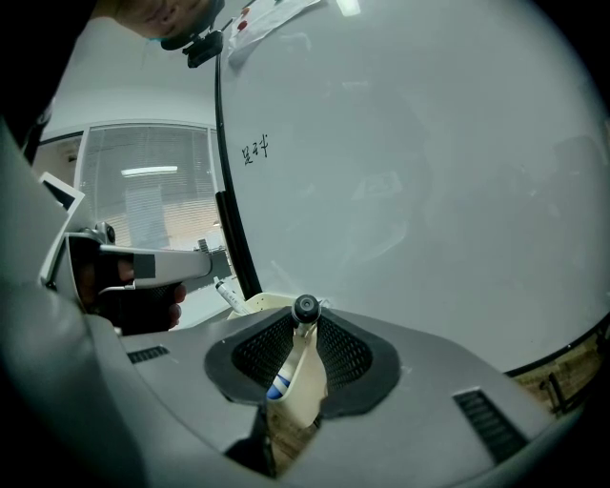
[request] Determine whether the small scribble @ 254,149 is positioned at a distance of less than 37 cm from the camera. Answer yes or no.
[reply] Yes.
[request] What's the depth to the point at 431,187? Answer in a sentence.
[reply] I'd say 8.0 cm.
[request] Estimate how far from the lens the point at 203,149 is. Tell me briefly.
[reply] Close to 116.4 cm.
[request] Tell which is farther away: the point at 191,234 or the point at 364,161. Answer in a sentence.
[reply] The farther one is the point at 191,234.
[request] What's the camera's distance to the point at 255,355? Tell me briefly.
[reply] Roughly 6.2 cm.
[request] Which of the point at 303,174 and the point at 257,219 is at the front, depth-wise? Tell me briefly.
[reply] Closer: the point at 303,174
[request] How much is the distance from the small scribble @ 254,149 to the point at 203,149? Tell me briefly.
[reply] About 166.3 cm, straight-line.
